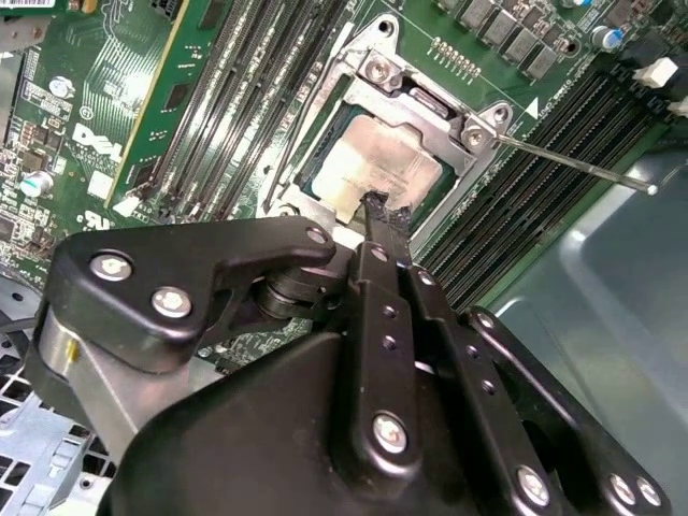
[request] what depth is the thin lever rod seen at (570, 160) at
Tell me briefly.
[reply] It's about 130 mm away.
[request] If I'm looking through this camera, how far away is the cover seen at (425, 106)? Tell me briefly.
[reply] It's roughly 161 mm from the lens.
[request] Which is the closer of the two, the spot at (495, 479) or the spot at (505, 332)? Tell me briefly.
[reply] The spot at (495, 479).
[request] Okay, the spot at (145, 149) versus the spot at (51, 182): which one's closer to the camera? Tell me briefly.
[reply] The nearer one is the spot at (145, 149).
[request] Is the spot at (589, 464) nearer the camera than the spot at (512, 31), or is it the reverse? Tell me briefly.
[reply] Looks like the spot at (589, 464).
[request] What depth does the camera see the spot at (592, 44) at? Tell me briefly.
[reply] It's roughly 154 mm from the lens.
